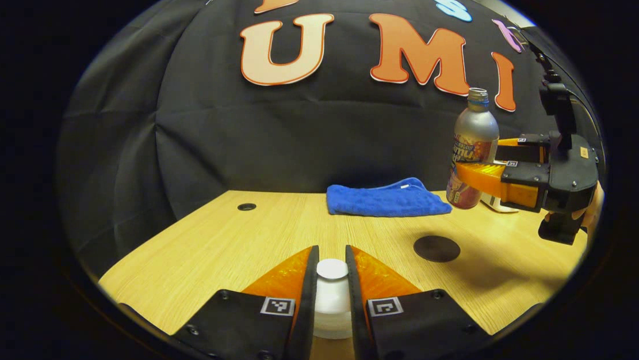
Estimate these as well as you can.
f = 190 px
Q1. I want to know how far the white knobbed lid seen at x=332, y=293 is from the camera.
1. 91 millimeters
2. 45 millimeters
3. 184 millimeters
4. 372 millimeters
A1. 1.

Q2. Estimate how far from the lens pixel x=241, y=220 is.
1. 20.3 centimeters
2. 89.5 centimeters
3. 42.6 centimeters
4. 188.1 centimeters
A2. 3.

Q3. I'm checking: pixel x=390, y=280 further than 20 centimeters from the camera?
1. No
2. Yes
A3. 1.

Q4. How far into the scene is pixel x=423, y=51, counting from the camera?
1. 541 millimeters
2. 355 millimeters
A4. 2.

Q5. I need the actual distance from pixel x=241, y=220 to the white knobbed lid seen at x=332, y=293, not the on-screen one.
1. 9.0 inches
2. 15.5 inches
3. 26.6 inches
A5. 2.

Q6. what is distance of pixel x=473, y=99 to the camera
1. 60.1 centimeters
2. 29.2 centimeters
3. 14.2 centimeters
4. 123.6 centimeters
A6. 3.

